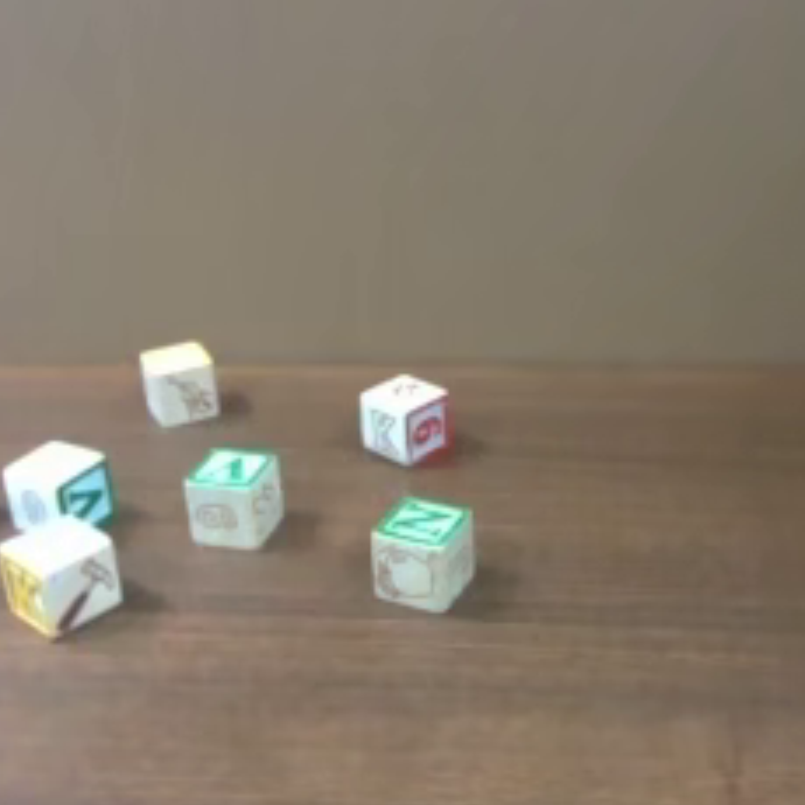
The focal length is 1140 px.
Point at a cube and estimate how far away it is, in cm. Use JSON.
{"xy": [425, 533], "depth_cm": 42.5}
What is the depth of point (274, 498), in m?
0.475
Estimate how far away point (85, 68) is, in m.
0.576
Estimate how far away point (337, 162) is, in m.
0.597
